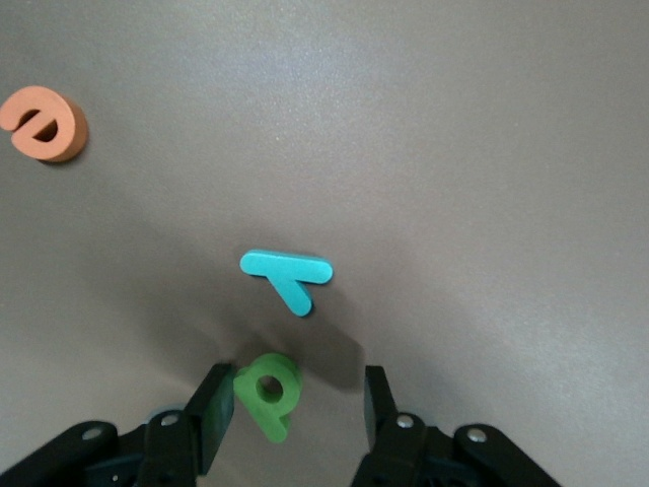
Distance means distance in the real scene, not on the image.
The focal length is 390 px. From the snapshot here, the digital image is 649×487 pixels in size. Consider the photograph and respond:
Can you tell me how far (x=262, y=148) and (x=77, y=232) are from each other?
0.080 metres

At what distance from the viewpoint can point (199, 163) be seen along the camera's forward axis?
151 mm

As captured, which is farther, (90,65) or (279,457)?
(279,457)

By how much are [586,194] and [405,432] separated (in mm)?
121

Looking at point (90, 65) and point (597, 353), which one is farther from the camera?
point (597, 353)

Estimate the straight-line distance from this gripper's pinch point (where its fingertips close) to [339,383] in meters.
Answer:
0.016

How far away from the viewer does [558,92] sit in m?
0.152

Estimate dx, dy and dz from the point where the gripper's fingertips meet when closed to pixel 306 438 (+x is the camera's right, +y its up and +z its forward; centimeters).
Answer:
(0.2, -2.3, 0.3)

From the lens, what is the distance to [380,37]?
14.8 cm

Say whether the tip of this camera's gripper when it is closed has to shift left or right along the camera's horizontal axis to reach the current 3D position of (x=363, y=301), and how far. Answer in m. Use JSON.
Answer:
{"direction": "right", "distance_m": 0.026}

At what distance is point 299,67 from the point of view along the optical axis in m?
0.148

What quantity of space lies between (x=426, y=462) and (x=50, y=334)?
15.1cm

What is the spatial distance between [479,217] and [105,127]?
150 mm

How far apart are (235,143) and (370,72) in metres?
0.058

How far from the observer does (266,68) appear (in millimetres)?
148

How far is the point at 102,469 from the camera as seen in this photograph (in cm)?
10.1

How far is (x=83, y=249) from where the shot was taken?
6.08 inches

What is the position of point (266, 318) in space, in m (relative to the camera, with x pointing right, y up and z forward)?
(-0.025, -0.030, 0.160)

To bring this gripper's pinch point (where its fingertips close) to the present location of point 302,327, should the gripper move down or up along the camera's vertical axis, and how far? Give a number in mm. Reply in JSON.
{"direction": "up", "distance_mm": 26}

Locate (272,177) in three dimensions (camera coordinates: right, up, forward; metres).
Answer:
(-0.021, 0.026, 0.153)

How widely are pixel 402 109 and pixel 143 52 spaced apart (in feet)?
0.328

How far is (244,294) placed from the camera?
15.8 centimetres

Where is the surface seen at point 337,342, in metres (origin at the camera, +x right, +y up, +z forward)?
(0.004, -0.040, 0.162)

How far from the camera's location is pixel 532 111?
0.501ft
